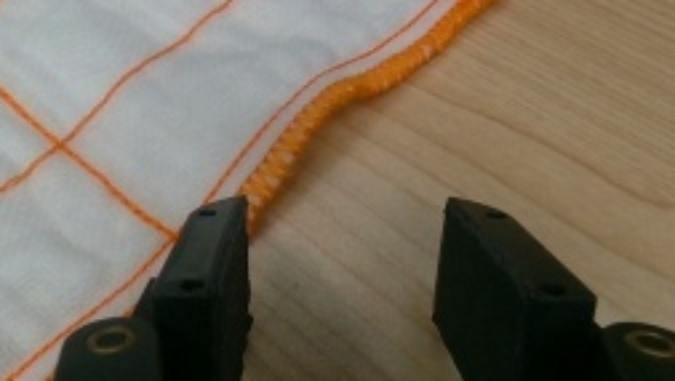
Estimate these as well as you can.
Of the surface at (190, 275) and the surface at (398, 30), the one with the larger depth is the surface at (398, 30).
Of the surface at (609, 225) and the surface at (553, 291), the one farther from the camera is the surface at (609, 225).
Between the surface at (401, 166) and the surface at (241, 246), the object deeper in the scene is the surface at (401, 166).
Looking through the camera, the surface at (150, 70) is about 14.1 cm away.
